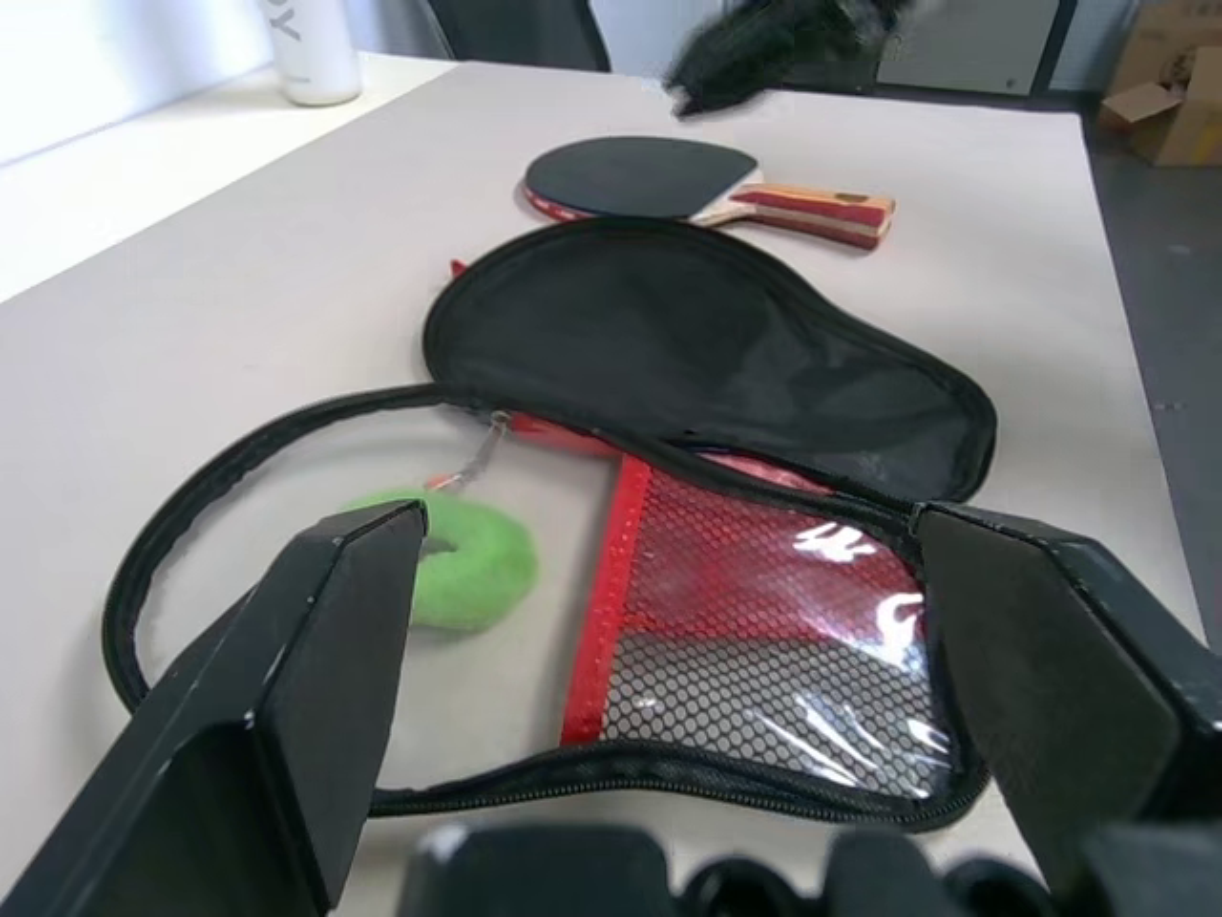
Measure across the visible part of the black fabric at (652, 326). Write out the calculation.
True size ≈ 27.2 cm
Edges: (457, 279), (993, 410)
Size in pixels = sqrt((993 - 457)^2 + (410 - 279)^2) = 552 px
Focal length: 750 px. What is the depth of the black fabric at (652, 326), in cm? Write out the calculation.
Depth = focal length * true size / size in pixels = 750 * 27.2 / 552 = 37.0 cm
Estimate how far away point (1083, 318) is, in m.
0.383
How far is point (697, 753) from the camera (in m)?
0.200
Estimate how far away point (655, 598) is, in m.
0.243
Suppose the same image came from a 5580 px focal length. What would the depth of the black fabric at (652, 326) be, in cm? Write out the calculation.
Depth = focal length * true size / size in pixels = 5580 * 27.2 / 552 = 275.0 cm
